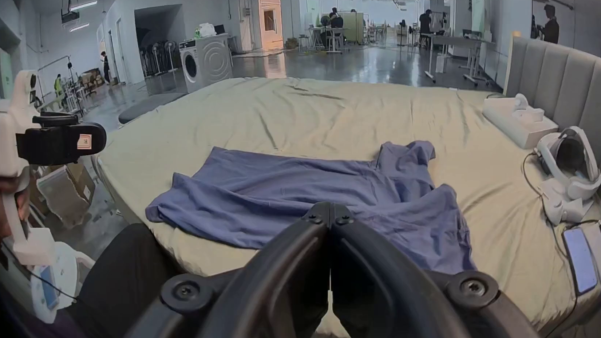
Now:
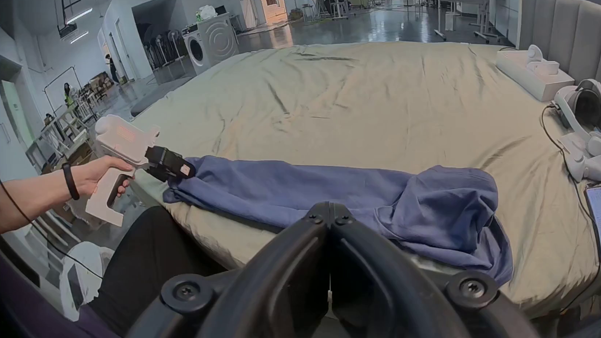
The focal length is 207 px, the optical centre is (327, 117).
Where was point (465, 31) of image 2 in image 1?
[454, 74]
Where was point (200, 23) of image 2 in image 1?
[198, 40]
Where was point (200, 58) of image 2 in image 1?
[193, 75]
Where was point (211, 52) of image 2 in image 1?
[205, 71]
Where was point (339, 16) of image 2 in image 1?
[334, 51]
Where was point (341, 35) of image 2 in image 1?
[334, 69]
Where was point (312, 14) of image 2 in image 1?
[308, 45]
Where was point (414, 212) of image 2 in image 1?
hidden
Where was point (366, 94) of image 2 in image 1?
[354, 137]
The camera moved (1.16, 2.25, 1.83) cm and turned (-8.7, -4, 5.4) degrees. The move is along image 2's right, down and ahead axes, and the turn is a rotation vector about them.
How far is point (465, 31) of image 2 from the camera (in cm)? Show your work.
Same point in image 1: (454, 74)
Lens distortion: too large to triangulate
Depth by eye ≈ 299.8 cm
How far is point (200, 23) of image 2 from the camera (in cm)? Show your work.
Same point in image 1: (198, 40)
Lens distortion: too large to triangulate
Depth by eye ≈ 222.6 cm
